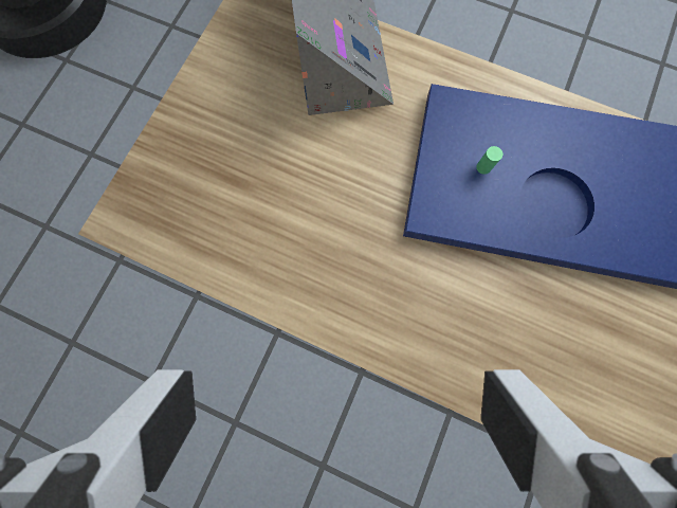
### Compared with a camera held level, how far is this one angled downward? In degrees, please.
Approx. 77°

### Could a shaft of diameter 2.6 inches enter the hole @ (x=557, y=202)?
No

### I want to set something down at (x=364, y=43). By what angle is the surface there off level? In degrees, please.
Approx. 51°

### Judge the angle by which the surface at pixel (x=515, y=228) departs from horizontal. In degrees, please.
Approx. 0°

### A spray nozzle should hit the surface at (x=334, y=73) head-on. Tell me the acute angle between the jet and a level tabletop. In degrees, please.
Approx. 0°

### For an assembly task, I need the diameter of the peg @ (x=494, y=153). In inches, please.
Approx. 0.4 inches

